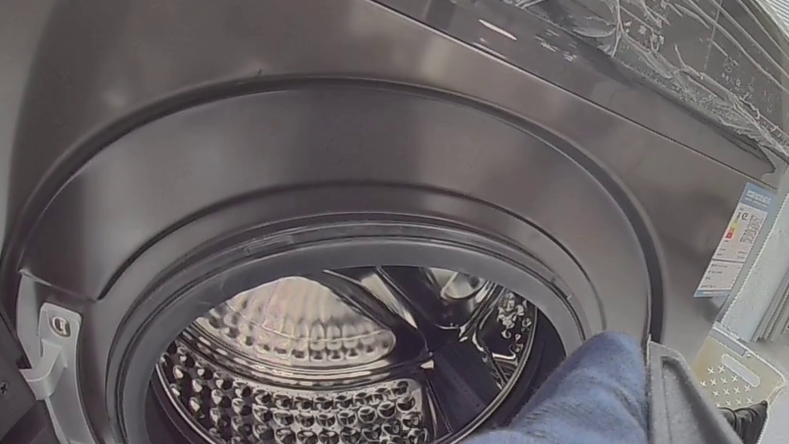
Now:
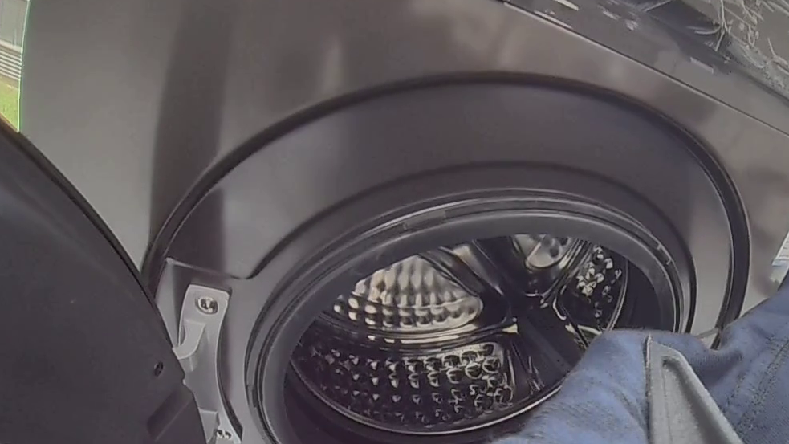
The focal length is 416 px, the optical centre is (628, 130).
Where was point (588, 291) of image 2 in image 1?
[509, 323]
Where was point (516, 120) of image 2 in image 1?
[371, 130]
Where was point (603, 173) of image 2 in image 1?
[482, 196]
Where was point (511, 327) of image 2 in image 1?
[428, 363]
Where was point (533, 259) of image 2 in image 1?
[449, 290]
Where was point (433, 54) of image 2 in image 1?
[270, 49]
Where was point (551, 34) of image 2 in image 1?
[409, 31]
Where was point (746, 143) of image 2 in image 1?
[655, 164]
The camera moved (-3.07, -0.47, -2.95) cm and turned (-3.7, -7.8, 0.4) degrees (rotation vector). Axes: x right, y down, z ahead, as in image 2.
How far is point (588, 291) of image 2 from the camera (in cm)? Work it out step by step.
In image 1: (509, 323)
Lens distortion: too large to triangulate
Depth by eye ≈ 60.6 cm
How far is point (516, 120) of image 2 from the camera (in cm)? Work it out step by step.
In image 1: (371, 130)
Lens distortion: too large to triangulate
Depth by eye ≈ 20.3 cm
